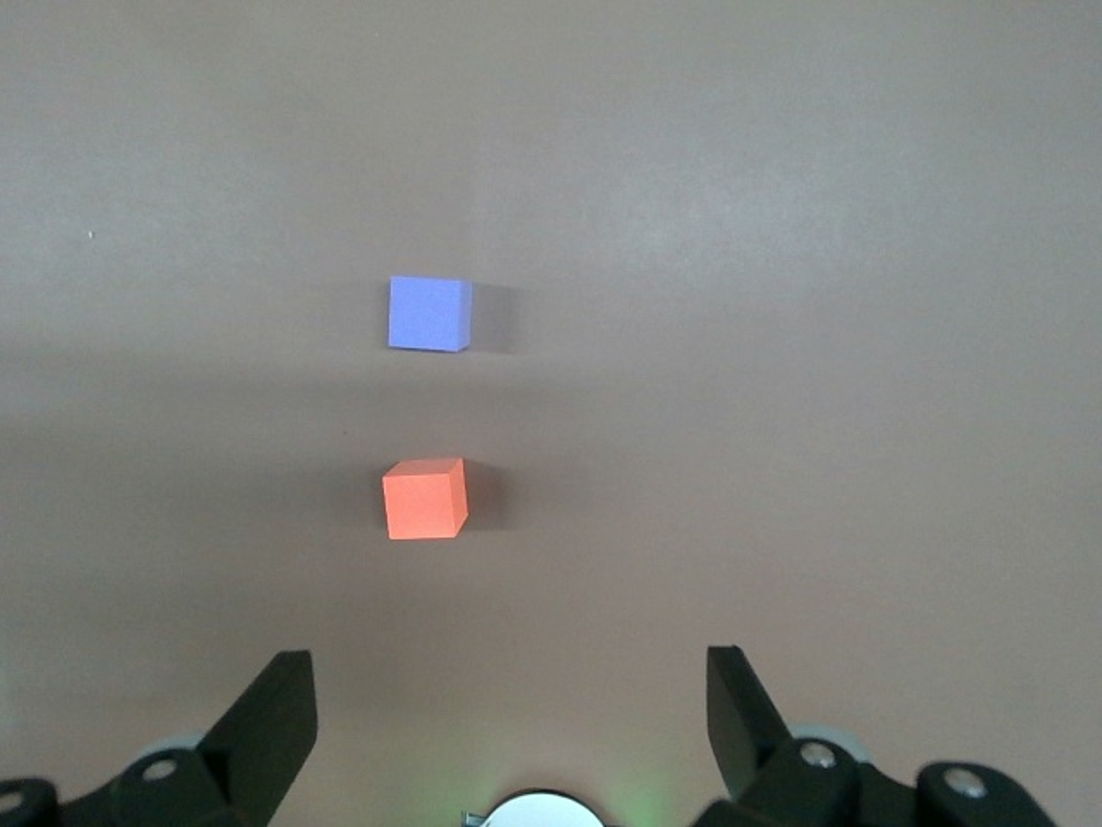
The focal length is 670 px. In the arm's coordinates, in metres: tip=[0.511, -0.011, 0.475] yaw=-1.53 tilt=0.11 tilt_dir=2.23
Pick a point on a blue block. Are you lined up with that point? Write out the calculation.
Blue block: pixel (431, 309)
Spot straight below the gripper: (584, 388)
Gap right in the picture ≈ -0.129 m
Gap up in the picture ≈ 0.076 m
Picture right, in the arm's axes = (cos(yaw), sin(yaw)) = (cos(-1.53), sin(-1.53)) = (0.041, -0.999)
Picture up, in the arm's axes = (-sin(yaw), cos(yaw)) = (0.999, 0.041)
Move = gap right × picture right + gap up × picture up = -0.129 × (0.041, -0.999) + 0.076 × (0.999, 0.041) = (0.071, 0.132) m
Target = tip + move = (0.511, -0.011) + (0.071, 0.132) = (0.582, 0.121) m
Length of the move = √(0.071² + 0.132²) = 0.150 m
Lined up (within 0.02 m)? 0.150 ≥ 0.02, so no
